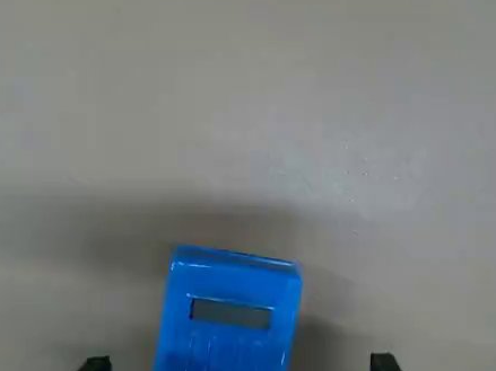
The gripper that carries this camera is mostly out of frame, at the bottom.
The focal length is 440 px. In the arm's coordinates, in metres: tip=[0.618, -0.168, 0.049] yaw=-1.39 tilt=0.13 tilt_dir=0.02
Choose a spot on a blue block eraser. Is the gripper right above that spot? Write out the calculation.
Blue block eraser: at (223, 356)
Spot straight below the gripper: (246, 347)
Offset right in the picture ≈ -0.009 m
Offset up in the picture ≈ -0.003 m
Picture right, in the arm's axes = (cos(yaw), sin(yaw)) = (cos(-1.39), sin(-1.39)) = (0.180, -0.984)
Picture up, in the arm's axes = (-sin(yaw), cos(yaw)) = (0.984, 0.180)
Move = offset right · picture right + offset up · picture up = -0.009 · (0.180, -0.984) + (-0.003) · (0.984, 0.180) = (-0.005, 0.008) m
Goal = tip + move = (0.618, -0.168) + (-0.005, 0.008) = (0.613, -0.160) m
Distance to move = √((-0.005)² + 0.008²) = 0.009 m
Lined up (within 0.02 m)? 0.009 < 0.02, so yes
